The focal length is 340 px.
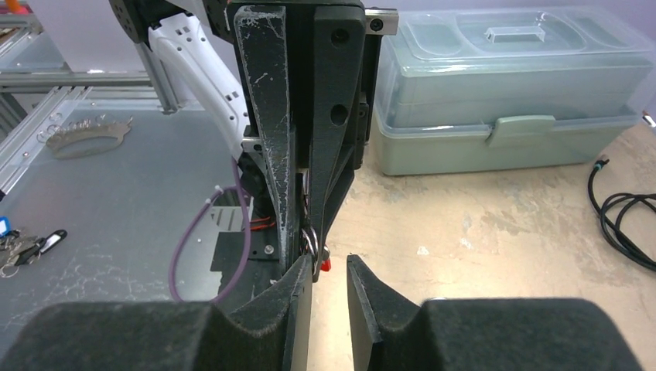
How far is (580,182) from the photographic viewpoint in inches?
23.41

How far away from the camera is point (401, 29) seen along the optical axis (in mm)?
513

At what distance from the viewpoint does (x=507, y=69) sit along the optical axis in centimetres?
45.8

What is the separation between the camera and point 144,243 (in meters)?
0.506

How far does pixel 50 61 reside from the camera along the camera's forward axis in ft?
3.016

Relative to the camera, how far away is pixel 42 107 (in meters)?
0.711

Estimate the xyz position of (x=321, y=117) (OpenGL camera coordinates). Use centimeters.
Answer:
(-0.6, 3.3, -15.2)

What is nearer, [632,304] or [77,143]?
[632,304]

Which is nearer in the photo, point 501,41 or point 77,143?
point 501,41

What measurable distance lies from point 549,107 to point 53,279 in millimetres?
766

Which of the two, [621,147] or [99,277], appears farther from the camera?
[621,147]

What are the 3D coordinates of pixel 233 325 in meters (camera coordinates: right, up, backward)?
(-0.011, -0.015, -0.036)

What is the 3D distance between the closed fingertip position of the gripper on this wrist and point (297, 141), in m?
0.054

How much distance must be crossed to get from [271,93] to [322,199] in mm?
53

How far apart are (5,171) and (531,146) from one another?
3.001 feet

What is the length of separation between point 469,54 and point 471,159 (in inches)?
6.97

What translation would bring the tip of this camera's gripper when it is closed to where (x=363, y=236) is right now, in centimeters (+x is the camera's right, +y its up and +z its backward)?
(4.7, -4.5, -37.4)

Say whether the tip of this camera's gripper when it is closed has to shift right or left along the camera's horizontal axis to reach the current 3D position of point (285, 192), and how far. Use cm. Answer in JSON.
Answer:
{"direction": "left", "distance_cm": 2.0}

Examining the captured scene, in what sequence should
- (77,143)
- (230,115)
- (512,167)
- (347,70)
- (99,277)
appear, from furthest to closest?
(77,143) → (512,167) → (99,277) → (230,115) → (347,70)

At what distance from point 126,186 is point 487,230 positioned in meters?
0.608

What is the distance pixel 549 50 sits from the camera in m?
0.475

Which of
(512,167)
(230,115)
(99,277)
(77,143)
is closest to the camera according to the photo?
(230,115)

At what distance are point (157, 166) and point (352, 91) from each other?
56.5 cm

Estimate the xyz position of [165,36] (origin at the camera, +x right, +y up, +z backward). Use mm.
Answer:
(-211, 192, -417)

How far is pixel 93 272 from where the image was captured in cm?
47.4

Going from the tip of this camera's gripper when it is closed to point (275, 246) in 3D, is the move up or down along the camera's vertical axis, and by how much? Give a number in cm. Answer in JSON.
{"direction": "down", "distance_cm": 5.7}

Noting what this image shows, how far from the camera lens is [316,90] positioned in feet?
0.484
